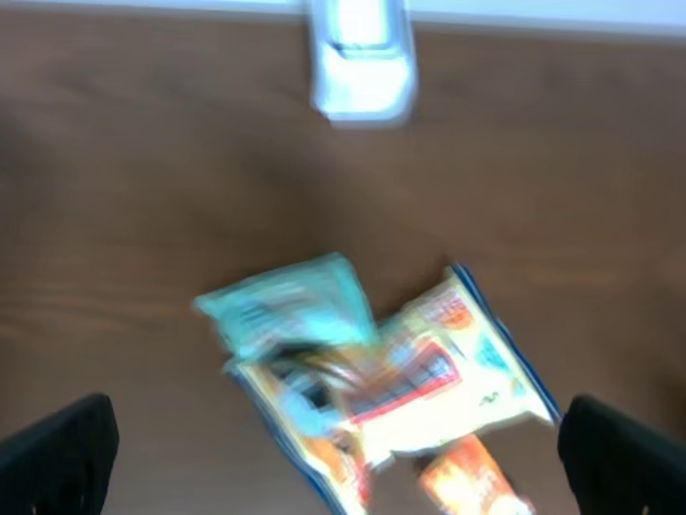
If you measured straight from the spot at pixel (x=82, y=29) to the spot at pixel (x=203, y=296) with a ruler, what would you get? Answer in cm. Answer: 29.7 centimeters
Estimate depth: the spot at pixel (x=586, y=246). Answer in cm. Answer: 46.8 centimeters
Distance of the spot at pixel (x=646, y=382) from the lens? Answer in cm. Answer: 42.8 centimeters
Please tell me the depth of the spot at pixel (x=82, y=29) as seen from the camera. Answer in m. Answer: 0.443 meters
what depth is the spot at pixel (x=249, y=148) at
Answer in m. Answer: 0.435 meters
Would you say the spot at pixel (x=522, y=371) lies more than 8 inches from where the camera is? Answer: yes
